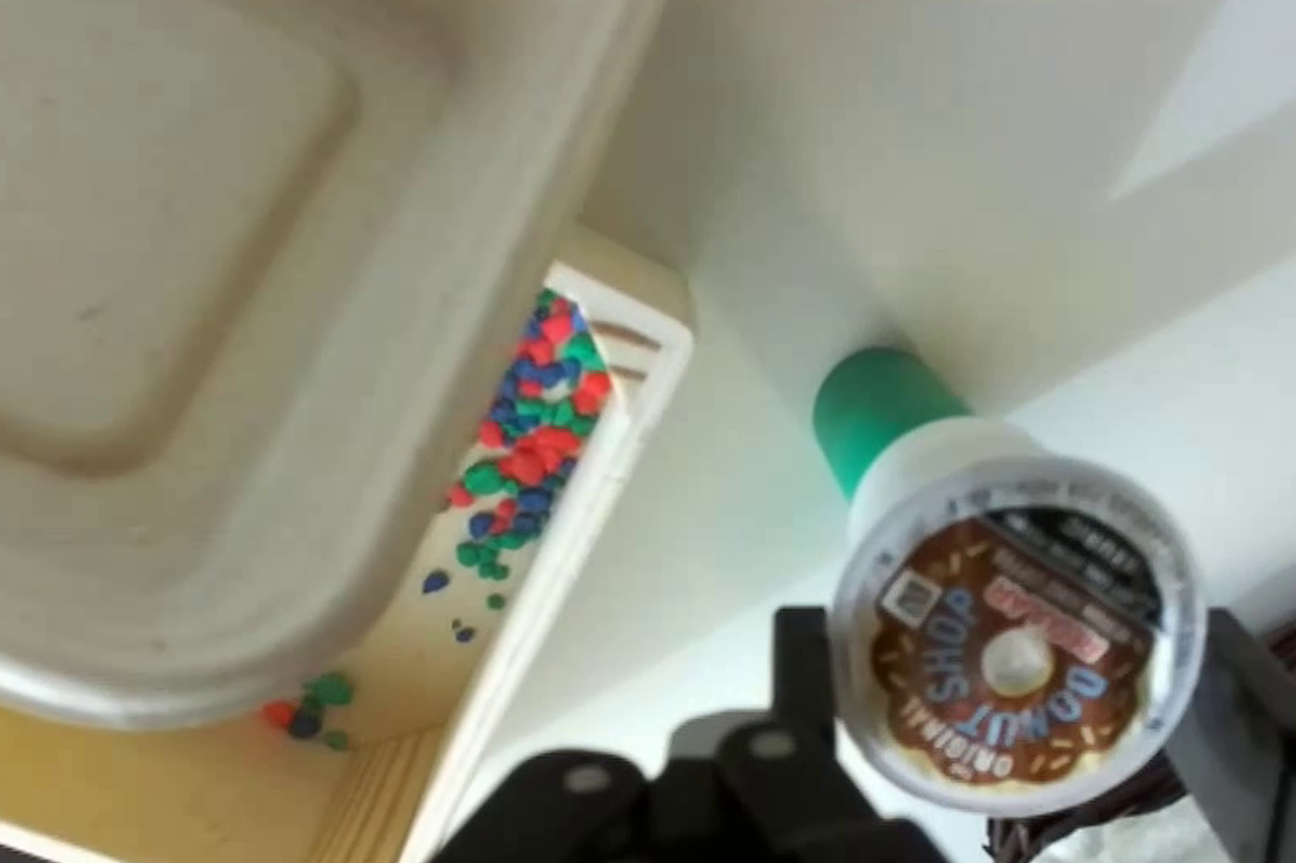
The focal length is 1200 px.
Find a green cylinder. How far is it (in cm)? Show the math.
Position in the image: (887, 397)
Endpoints: (819, 447), (930, 370)
Span in the image = √((930 − 819)² + (447 − 370)²) = 135 px
Physical span ≈ 2.6 cm
Depth = focal length × physical span ÷ span in the image = 1200 × 2.6 ÷ 135 = 23.1 cm
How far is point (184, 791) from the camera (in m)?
0.23
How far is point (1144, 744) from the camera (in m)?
0.16
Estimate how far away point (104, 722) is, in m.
0.10
